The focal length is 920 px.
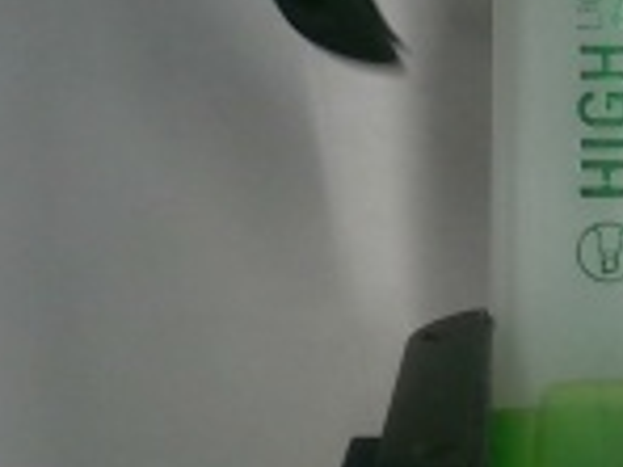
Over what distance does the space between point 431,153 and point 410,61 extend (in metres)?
0.018

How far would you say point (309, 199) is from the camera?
0.152 meters

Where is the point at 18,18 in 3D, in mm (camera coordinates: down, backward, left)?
(-35, -172, 47)

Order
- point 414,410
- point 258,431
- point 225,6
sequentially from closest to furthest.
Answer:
point 414,410 < point 258,431 < point 225,6

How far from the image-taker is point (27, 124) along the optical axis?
164 mm

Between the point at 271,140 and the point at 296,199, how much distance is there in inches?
0.45

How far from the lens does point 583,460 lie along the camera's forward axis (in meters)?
0.078

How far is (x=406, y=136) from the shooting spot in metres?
0.153

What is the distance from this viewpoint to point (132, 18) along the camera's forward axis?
0.169 metres

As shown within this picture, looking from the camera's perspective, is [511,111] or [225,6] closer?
[511,111]

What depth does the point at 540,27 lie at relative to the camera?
0.297ft

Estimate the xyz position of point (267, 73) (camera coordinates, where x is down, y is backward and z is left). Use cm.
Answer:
(-2.6, -16.1, 0.6)

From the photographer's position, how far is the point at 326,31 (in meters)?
0.107

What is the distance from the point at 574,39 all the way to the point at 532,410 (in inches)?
1.44

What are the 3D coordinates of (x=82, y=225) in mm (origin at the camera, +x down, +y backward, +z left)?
(-1, -156, 35)

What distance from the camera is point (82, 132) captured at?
162 mm

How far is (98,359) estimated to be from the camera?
0.147 meters

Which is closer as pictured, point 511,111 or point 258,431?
point 511,111

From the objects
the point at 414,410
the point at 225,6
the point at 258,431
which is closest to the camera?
the point at 414,410

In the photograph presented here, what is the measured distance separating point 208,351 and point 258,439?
1.6 centimetres

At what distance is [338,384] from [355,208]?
0.095 ft

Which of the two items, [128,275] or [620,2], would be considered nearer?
[620,2]
